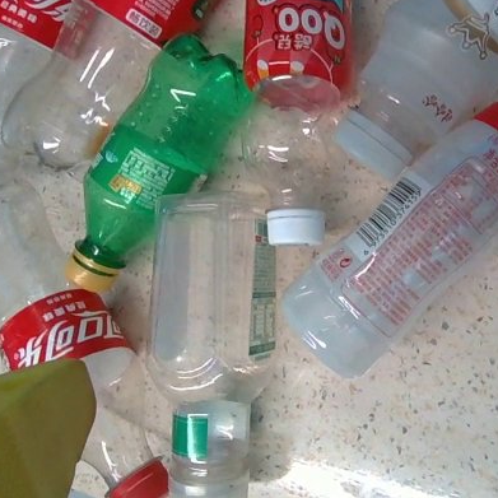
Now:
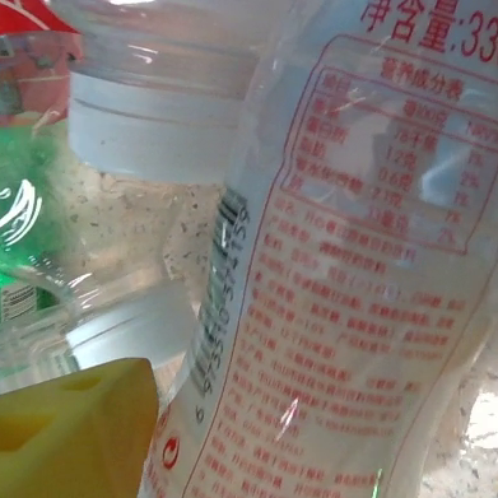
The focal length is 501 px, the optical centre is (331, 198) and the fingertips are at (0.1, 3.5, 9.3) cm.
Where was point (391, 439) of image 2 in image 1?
[429, 285]
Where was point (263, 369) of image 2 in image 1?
[403, 243]
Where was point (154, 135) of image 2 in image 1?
[380, 150]
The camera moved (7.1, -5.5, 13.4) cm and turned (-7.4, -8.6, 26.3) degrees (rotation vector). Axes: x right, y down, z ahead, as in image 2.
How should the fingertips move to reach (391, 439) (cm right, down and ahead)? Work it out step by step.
Same point in image 1: (429, 285)
Lens distortion: small
With the camera's turn undone = (429, 285) rotated by (7.4, 8.6, -26.3) degrees = (522, 152)
Shift in y = 152 - 439 = -287 px
Pixels from centre = 152 - 198 = -46 px
Depth = (focal length * move down - pixels from centre * move ahead) / shift = (501 * (-5.5) - (-46) * 13.4) / (-287) = (-2755.5 - (-616.4)) / (-287) = -2139.1 / (-287) = 7.5 cm
Right of the camera = (x - centre x) * depth / focal length = (391 - 331) * 7.5 / 501 = 0.9 cm
Down from the camera = (y - centre y) * depth / focal length = (439 - 198) * 7.5 / 501 = 3.6 cm
Offset = (right, down, depth) - fingertips = (0.9, 3.6, 7.5) - (0.1, 3.5, 9.3) = (0.8, 0.1, -1.8) cm
Would the fingertips close on that exact spot? yes
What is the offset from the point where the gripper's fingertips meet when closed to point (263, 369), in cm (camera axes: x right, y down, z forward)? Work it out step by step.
Same point in image 1: (403, 243)
Lens distortion: small
With the camera's turn undone = (403, 243) rotated by (7.4, 8.6, -26.3) degrees = (478, 125)
Shift in y = 125 - 369 = -244 px
Pixels from centre = 125 - 198 = -73 px
Depth = (focal length * move down - pixels from centre * move ahead) / shift = (501 * (-5.5) - (-73) * 13.4) / (-244) = (-2755.5 - (-978.2)) / (-244) = -1777.3 / (-244) = 7.3 cm
Right of the camera = (x - centre x) * depth / focal length = (263 - 331) * 7.3 / 501 = -1.0 cm
Down from the camera = (y - centre y) * depth / focal length = (369 - 198) * 7.3 / 501 = 2.5 cm
Offset = (right, down, depth) - fingertips = (-1.0, 2.5, 7.3) - (0.1, 3.5, 9.3) = (-1.1, -1.0, -2.0) cm
Would the fingertips close on that exact spot? maybe
